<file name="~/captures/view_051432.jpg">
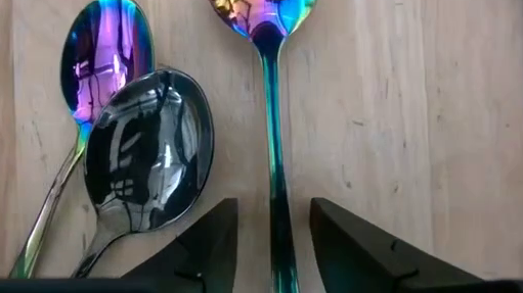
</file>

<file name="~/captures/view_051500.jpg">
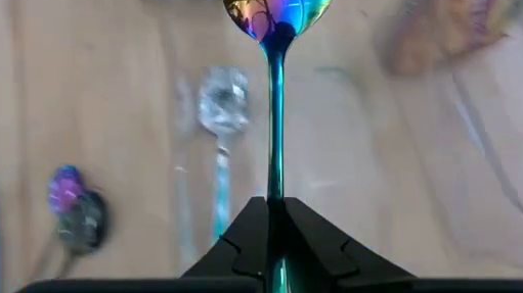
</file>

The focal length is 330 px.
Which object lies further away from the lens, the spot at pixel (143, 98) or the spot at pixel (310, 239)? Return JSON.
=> {"answer": "spot at pixel (143, 98)"}
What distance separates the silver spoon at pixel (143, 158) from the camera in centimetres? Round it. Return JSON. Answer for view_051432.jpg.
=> {"answer_cm": 8}
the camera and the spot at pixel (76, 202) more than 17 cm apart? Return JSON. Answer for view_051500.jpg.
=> {"answer": true}
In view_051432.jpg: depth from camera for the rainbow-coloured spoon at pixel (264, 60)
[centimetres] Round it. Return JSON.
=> {"answer_cm": 9}
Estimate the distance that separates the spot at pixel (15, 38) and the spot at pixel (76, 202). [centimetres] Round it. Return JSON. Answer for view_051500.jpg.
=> {"answer_cm": 18}
